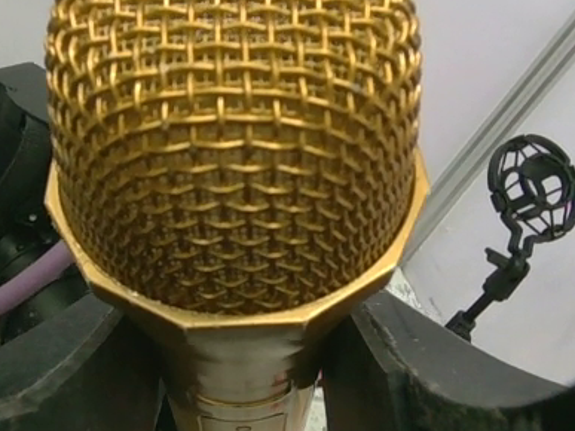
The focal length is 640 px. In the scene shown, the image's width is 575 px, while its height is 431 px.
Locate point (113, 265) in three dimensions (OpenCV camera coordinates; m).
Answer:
(-0.023, 0.006, 0.083)

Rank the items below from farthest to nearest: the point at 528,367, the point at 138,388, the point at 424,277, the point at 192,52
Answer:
the point at 424,277
the point at 528,367
the point at 138,388
the point at 192,52

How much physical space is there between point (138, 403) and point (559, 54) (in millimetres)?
858

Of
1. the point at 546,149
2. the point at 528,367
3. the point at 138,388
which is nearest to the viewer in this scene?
the point at 138,388

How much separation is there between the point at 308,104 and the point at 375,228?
0.022 metres

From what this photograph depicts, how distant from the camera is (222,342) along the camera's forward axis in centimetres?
8.9

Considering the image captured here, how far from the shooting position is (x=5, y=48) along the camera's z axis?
2.153 ft

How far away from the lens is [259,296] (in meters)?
0.081

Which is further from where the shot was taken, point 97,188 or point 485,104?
point 485,104

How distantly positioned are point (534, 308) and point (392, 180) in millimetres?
794

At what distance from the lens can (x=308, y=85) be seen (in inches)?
2.72

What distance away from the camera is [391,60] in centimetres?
7.3

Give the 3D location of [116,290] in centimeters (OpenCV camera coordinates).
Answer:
(-2.3, 1.0, 8.5)

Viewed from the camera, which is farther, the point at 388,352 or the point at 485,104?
the point at 485,104

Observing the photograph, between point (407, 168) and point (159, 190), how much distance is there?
0.106 feet

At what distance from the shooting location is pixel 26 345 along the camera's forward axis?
87 mm

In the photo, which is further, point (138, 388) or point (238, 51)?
point (138, 388)

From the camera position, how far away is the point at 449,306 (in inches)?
36.23

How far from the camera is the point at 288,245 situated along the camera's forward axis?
0.253 feet

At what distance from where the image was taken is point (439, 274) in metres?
0.953

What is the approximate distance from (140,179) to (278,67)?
0.78 inches

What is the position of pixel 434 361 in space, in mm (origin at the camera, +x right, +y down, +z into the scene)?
(18, 18, 82)
